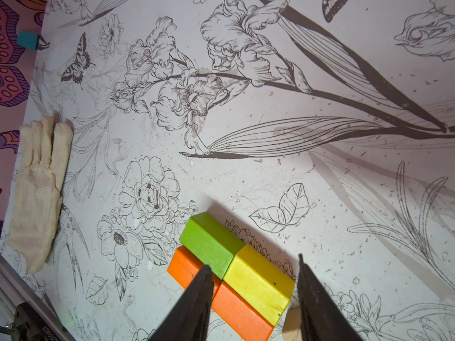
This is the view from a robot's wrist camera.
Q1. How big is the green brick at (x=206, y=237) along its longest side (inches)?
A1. 2.3 in

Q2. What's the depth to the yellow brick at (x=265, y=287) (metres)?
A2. 0.172 m

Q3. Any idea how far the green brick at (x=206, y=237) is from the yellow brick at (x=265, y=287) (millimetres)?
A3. 71 mm

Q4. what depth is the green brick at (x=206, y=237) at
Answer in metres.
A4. 0.195 m

